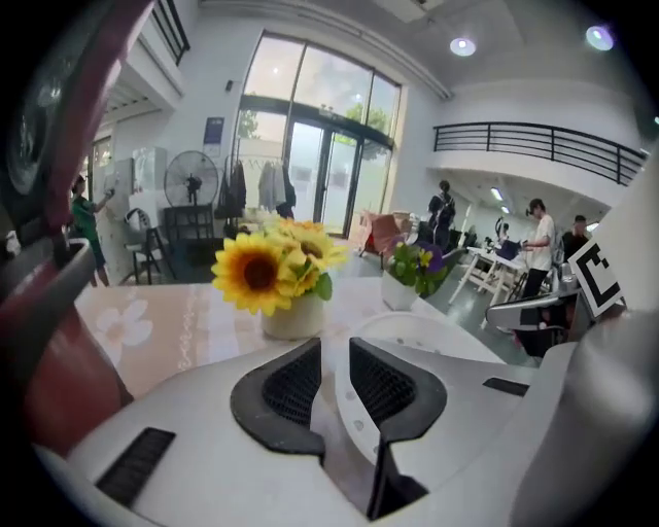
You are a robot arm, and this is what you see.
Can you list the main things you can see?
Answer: I can see two potted flower arrangements, a white plate, a tablecloth, a standing fan, hanging clothes, chairs, tall glass doors, a railing and several people.
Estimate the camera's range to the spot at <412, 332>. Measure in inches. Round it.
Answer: 9 inches
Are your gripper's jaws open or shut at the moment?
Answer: My gripper's jaws are open, with a gap between them.
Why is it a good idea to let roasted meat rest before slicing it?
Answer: Resting lets the juices settle back through the meat, so less runs out when it is cut.
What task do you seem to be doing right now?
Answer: I seem to be reaching my gripper toward the things on the table, perhaps to handle one of the potted flowers or the white plate.
